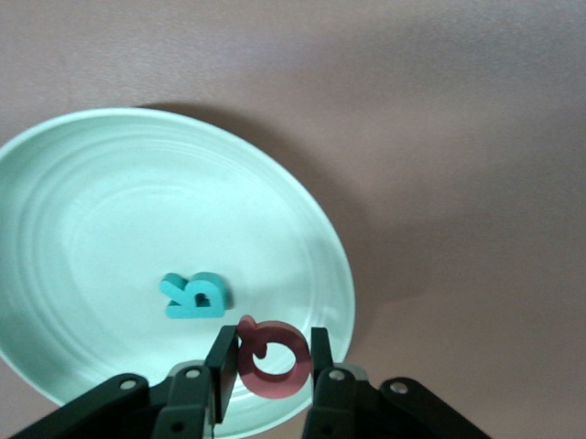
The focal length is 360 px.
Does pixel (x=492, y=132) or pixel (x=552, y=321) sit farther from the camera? Farther: pixel (x=552, y=321)
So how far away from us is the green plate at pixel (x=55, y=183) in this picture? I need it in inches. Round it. Estimated at 7 inches.
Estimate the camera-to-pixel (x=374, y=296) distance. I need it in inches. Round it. Approximately 8 inches.
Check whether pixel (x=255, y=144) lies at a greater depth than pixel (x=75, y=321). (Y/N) N.
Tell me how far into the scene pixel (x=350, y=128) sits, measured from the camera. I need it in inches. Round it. 7 inches.
